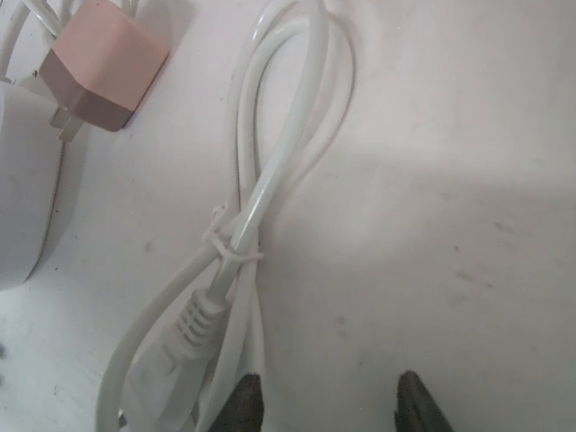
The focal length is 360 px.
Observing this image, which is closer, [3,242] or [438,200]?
[438,200]

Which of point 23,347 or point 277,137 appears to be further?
point 23,347

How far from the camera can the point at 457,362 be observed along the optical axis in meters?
0.09

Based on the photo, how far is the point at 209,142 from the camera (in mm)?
151

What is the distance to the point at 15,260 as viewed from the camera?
0.19 metres

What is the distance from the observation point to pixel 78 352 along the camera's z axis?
17.4 cm

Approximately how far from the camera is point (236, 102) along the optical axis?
5.55 inches

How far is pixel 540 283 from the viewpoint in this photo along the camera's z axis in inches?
3.34

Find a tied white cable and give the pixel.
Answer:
[279,146]

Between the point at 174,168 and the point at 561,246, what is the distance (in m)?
0.14

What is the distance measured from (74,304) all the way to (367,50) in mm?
164

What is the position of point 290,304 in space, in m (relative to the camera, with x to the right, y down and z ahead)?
(0.002, 0.026, 0.122)

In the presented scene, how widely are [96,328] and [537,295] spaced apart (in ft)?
0.55

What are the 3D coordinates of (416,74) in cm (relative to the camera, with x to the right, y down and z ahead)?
(4.1, -4.2, 10.8)

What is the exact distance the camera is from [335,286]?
4.49 inches

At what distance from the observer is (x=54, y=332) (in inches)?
7.32

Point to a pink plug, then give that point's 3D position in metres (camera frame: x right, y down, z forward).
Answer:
(104,66), at (-0.075, -0.059, 0.157)

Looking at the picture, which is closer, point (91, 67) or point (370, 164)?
point (370, 164)

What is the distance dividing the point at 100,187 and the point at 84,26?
0.222ft
